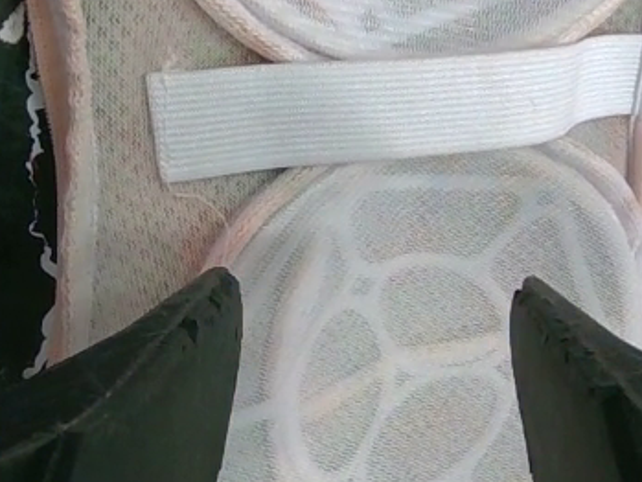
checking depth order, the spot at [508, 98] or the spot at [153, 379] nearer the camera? the spot at [153, 379]
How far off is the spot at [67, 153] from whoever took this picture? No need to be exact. about 15 cm
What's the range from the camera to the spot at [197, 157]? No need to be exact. about 17 cm
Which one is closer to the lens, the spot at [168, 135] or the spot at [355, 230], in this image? the spot at [168, 135]
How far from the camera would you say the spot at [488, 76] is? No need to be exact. about 18 cm
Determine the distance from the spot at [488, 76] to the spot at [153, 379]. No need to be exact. about 11 cm
